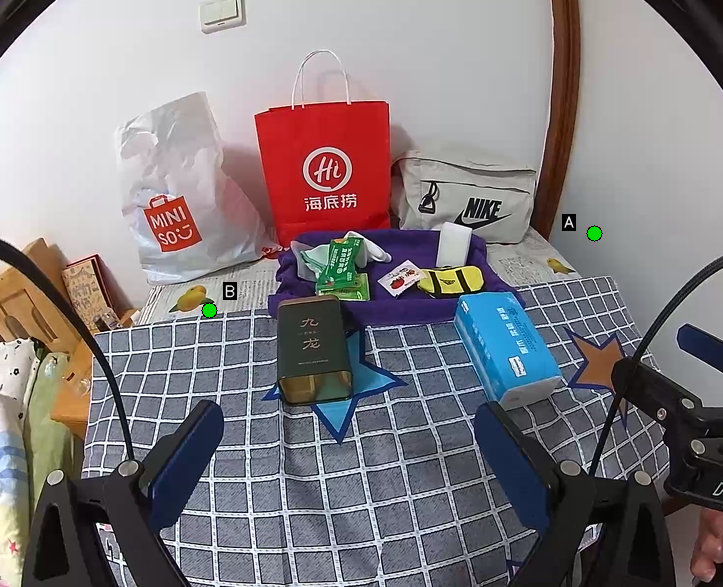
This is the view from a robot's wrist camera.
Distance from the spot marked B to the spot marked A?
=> roughly 89.3 cm
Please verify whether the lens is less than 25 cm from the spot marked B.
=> no
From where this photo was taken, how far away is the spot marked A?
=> I'd say 60.7 cm.
